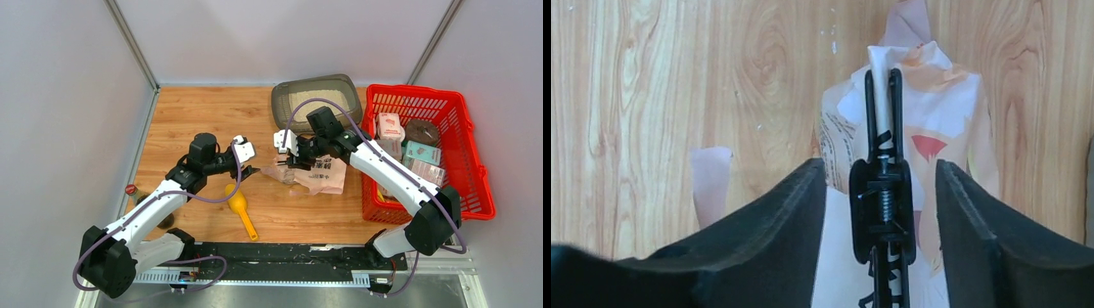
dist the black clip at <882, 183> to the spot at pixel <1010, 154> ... 22.5 cm.
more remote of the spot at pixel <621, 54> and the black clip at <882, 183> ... The spot at pixel <621, 54>.
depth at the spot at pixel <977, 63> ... 32.9 cm.
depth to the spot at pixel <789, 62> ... 31.8 cm.
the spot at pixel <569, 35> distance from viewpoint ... 30.5 cm.
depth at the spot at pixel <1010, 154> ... 34.1 cm.
